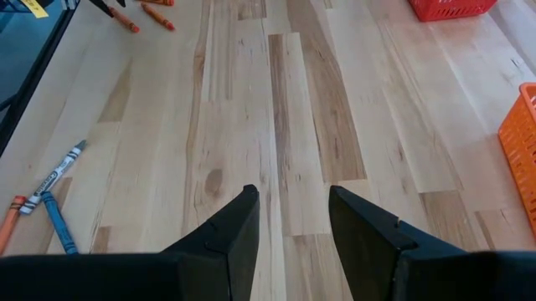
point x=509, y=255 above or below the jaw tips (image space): below
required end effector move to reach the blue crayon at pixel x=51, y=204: 234 mm left / 90 mm down / 137 mm forward
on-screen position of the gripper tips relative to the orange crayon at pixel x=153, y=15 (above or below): below
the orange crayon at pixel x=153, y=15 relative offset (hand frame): 199 mm left / 106 mm up / 372 mm forward
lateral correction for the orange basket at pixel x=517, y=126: right
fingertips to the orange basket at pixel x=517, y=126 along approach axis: 144 mm
